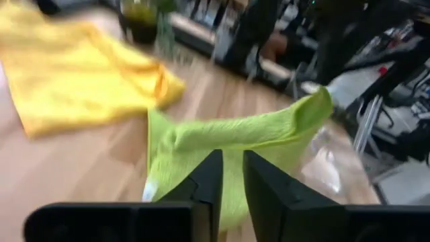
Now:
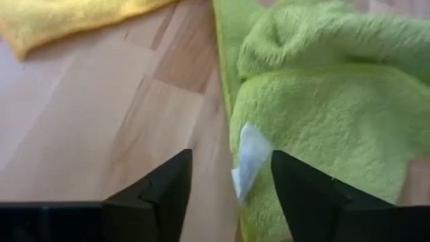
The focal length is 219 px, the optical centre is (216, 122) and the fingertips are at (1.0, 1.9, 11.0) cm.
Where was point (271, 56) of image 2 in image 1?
[169, 146]
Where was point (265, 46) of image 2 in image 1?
[167, 142]
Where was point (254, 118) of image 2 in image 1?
[157, 174]
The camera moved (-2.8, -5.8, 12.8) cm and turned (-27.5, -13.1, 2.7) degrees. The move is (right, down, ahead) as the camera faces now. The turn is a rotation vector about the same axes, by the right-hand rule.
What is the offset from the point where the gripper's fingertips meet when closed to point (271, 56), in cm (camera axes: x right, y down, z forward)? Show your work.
Match in image 1: (169, 146)
Lens distortion: small
Corrected for the turn = (169, 146) rotated by (27.5, 13.1, -2.7) degrees = (218, 38)
Shift in x = 218 - 271 = -53 px
Pixels from centre = 218 - 216 = 2 px
Depth = (focal length × move right - pixels from centre × move ahead) / shift = (219 × (-2.8) - 2 × 12.8) / (-53) = (-613.2 - 25.6) / (-53) = -638.8 / (-53) = 12.1 cm
Right of the camera = (x - centre x) × depth / focal length = (271 - 216) × 12.1 / 219 = 3.0 cm
Down from the camera = (y - centre y) × depth / focal length = (56 - 122) × 12.1 / 219 = -3.6 cm
From the fingertips = (right, down, depth) - fingertips = (3.0, -3.6, 12.1) - (1.0, 1.9, 11.0) = (2.0, -5.5, 1.1) cm
Is that point where the fingertips would close? no
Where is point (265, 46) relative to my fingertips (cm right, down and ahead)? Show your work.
Match in image 1: (167, 142)
Lens distortion: small
Corrected for the turn = (167, 142) rotated by (27.5, 13.1, -2.7) degrees = (216, 34)
Shift in x = 216 - 265 = -49 px
Pixels from centre = 216 - 216 = 0 px
Depth = (focal length × move right - pixels from centre × move ahead) / shift = (219 × (-2.8) - 0 × 12.8) / (-49) = (-613.2 - 0) / (-49) = -613.2 / (-49) = 12.5 cm
Right of the camera = (x - centre x) × depth / focal length = (265 - 216) × 12.5 / 219 = 2.8 cm
Down from the camera = (y - centre y) × depth / focal length = (46 - 122) × 12.5 / 219 = -4.3 cm
From the fingertips = (right, down, depth) - fingertips = (2.8, -4.3, 12.5) - (1.0, 1.9, 11.0) = (1.8, -6.2, 1.5) cm
Is that point where the fingertips would close? no
